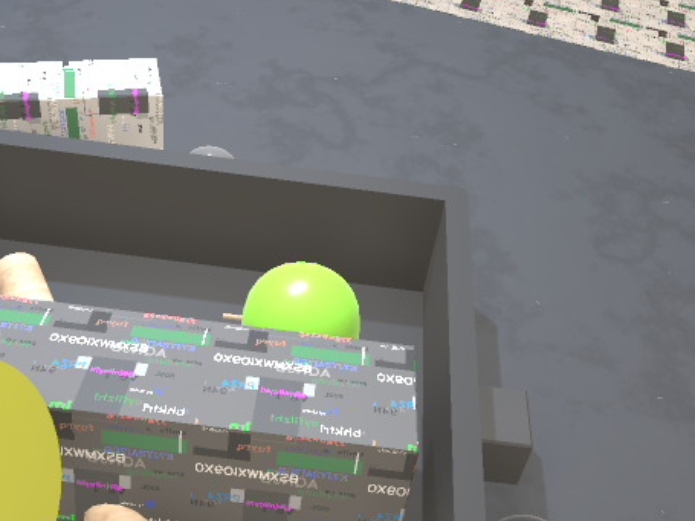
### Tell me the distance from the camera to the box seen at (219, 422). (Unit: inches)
14.7 inches.

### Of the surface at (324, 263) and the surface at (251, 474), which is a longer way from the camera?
The surface at (324, 263).

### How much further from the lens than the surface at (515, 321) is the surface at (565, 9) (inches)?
83.8 inches.

